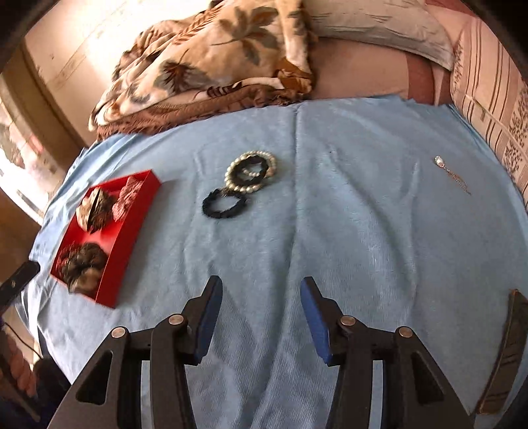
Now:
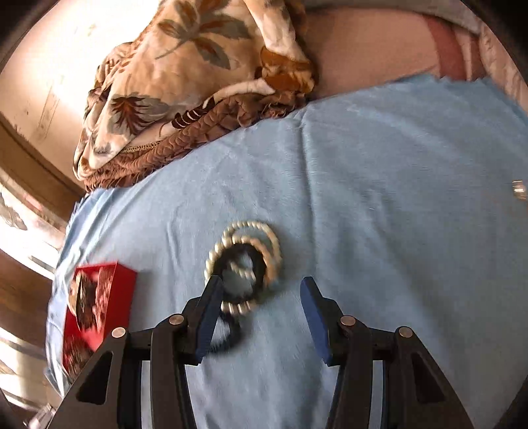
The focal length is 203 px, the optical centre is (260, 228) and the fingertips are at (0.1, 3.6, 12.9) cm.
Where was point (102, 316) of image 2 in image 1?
[126, 206]
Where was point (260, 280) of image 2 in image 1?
[262, 176]
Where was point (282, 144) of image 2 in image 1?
[283, 119]
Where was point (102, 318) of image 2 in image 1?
[125, 209]
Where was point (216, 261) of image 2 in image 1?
[235, 167]
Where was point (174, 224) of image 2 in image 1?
[200, 153]
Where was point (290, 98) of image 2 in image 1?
[293, 94]
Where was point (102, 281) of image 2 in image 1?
[130, 185]
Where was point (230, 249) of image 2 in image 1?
[245, 161]
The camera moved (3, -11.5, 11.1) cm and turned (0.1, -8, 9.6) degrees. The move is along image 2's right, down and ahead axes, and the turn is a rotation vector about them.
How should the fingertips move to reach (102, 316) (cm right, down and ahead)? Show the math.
Match in image 1: (126, 206)
Lens distortion: too large to triangulate
Depth ≈ 18.5 cm
Right of the camera ≈ -20.6 cm
Down from the camera ≈ 11.5 cm
Offset = (right, down, depth) - fingertips = (-20.6, 11.5, 18.5) - (0.1, 3.6, 12.9) = (-20.7, 7.9, 5.6) cm
Would the fingertips close on that exact spot? no
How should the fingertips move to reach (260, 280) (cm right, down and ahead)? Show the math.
Match in image 1: (262, 176)
Lens distortion: small
With the camera's turn undone = (262, 176) rotated by (-0.1, 8, -9.6) degrees = (282, 174)
Shift in y = 174 - 280 = -106 px
Pixels from centre = 174 - 228 = -54 px
Depth = (focal length * move down - pixels from centre * move ahead) / shift = (203 * (-11.5) - (-54) * 11.1) / (-106) = (-2334.5 - (-599.4)) / (-106) = -1735.1 / (-106) = 16.4 cm
Right of the camera = (x - centre x) * depth / focal length = (260 - 260) * 16.4 / 203 = 0.0 cm
Down from the camera = (y - centre y) * depth / focal length = (280 - 228) * 16.4 / 203 = 4.2 cm
Offset = (right, down, depth) - fingertips = (0.0, 4.2, 16.4) - (0.1, 3.6, 12.9) = (-0.1, 0.6, 3.5) cm
Would the fingertips close on that exact spot? no
